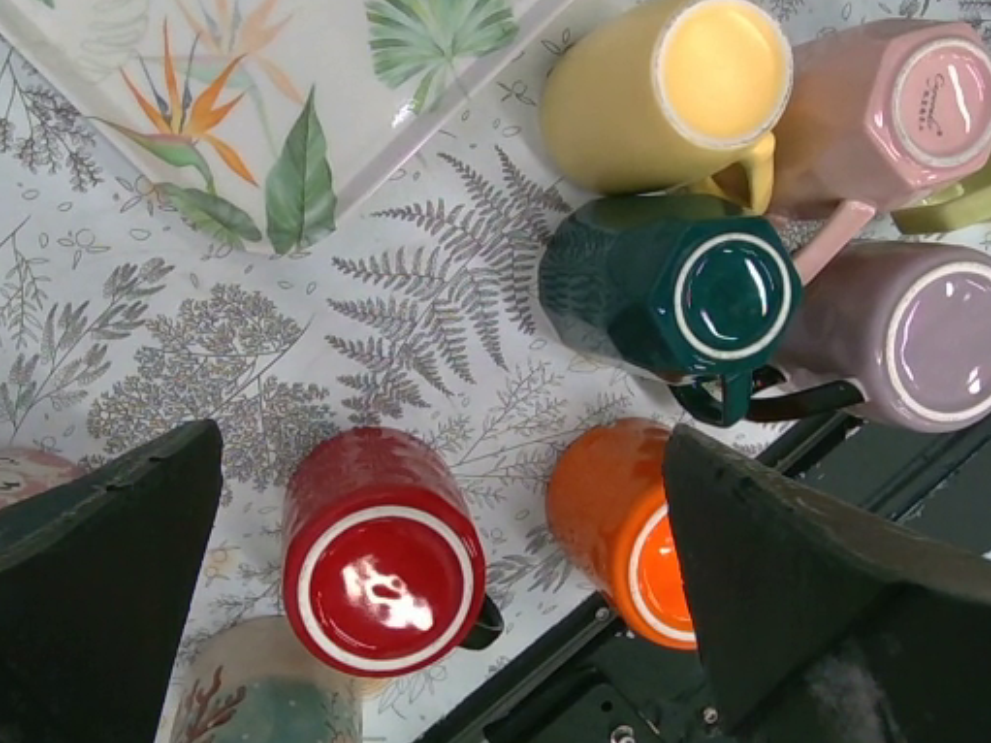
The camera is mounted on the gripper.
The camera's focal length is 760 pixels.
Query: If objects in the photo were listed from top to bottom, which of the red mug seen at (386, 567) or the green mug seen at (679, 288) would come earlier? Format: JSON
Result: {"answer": "the green mug"}
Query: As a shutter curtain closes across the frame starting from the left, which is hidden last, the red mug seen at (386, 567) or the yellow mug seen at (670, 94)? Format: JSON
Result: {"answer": "the yellow mug"}
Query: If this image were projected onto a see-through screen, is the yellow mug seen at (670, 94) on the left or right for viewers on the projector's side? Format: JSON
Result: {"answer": "right"}
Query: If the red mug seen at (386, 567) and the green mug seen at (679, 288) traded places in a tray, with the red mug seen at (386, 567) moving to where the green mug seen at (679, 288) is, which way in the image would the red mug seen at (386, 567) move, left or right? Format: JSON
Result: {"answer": "right"}
